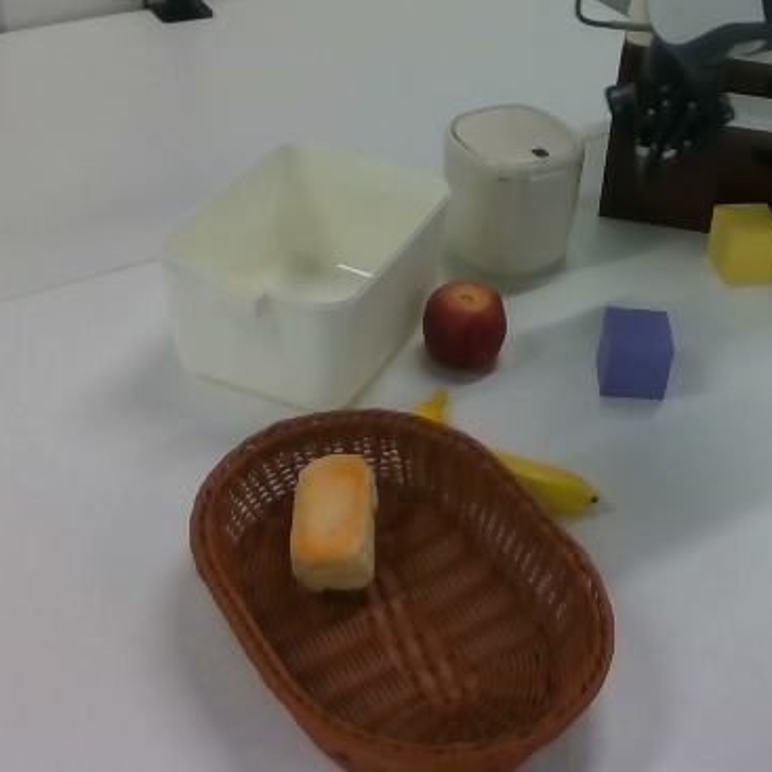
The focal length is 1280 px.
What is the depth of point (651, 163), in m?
1.233
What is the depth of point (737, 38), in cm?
92.3
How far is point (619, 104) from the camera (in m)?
1.171
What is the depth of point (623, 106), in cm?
117.4
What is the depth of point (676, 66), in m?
1.122
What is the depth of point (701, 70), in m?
1.121
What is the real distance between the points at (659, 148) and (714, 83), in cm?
10.9
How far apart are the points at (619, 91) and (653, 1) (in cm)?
22.0
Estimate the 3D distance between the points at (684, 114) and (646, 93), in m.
0.044
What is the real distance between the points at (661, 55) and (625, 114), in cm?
7.6
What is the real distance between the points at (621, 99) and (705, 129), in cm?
9.0
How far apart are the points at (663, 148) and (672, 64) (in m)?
0.121
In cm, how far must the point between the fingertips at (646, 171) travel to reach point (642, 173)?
1.4
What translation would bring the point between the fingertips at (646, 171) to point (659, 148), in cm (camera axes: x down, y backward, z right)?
-2.0, 2.8, 1.0
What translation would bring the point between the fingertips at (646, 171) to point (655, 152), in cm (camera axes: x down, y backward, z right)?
-1.6, 3.2, 0.5
